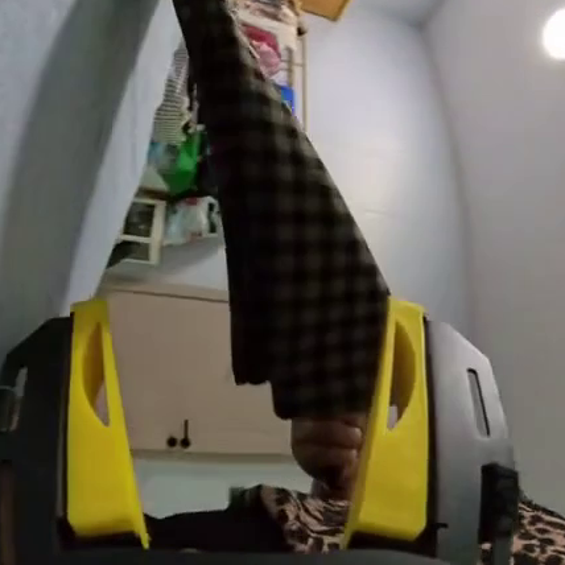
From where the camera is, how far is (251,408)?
255.6 centimetres

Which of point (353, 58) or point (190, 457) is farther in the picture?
point (353, 58)

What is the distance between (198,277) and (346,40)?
309.9 cm

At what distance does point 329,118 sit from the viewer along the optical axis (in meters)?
3.323

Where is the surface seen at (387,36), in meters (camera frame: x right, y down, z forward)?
(1.295, -2.914, 3.833)

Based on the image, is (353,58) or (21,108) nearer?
(21,108)

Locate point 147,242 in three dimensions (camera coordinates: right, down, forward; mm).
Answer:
(-845, -261, 2236)

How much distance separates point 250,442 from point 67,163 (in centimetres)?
259.3

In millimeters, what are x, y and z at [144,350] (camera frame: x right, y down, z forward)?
(-904, 442, 2310)

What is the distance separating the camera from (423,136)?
3.675 metres

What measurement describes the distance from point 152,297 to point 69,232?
2.304 metres

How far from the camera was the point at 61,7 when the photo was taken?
0.449 ft

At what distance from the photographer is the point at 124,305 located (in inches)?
91.57

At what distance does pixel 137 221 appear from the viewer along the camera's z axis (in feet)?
7.371

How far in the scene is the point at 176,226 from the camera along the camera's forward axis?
2.326 m

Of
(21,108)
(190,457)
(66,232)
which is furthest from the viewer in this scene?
(190,457)

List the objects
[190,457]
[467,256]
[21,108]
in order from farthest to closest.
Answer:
[467,256] → [190,457] → [21,108]

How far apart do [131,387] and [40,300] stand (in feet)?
7.412

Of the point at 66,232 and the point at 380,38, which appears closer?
the point at 66,232

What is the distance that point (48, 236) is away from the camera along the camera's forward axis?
0.654 feet

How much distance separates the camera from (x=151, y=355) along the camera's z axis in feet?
7.610

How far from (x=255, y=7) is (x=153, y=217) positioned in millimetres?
2105

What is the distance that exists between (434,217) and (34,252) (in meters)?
3.786
